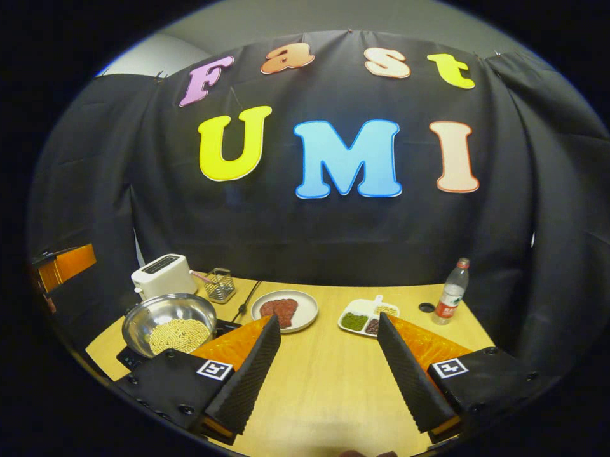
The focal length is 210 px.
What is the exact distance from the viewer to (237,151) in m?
0.684

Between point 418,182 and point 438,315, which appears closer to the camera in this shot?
point 438,315

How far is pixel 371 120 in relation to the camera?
580mm

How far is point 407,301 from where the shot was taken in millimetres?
572

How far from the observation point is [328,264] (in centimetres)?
73.8

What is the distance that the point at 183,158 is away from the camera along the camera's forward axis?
0.727 metres

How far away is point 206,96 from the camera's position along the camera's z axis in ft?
2.108

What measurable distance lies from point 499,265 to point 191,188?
133.7cm

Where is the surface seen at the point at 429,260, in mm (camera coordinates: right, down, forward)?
(463, 136, 651)

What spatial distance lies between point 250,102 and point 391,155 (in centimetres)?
57.4

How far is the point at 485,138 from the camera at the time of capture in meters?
0.478

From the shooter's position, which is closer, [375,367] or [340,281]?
[375,367]

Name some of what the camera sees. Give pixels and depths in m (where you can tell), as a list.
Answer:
- water bottle [450, 292]
- black induction cooktop [129, 358]
- table [328, 374]: 0.337 m
- toaster [164, 277]: 0.532 m
- steel pot [168, 315]: 0.439 m

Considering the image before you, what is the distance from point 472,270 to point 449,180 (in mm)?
422

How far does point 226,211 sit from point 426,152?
0.773 metres

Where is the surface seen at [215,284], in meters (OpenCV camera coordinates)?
(-0.310, 0.213, 0.628)

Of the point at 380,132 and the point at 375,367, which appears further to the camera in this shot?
the point at 380,132

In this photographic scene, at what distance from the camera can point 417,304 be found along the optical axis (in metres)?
0.543
